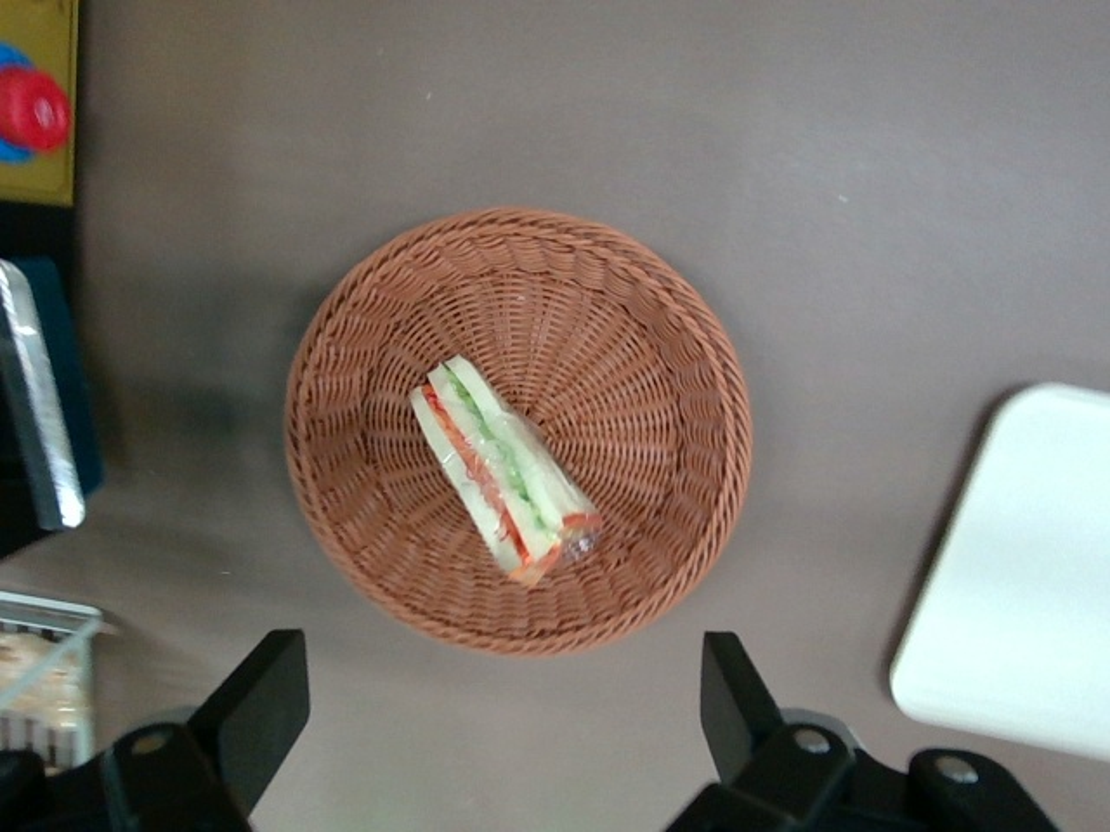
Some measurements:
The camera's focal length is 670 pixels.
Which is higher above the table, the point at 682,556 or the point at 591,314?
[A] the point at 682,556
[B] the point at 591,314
A
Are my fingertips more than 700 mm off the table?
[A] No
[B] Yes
A
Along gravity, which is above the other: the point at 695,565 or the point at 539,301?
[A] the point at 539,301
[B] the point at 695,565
B
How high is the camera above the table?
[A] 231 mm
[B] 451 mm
B
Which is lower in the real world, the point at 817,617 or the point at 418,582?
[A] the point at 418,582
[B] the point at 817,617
B
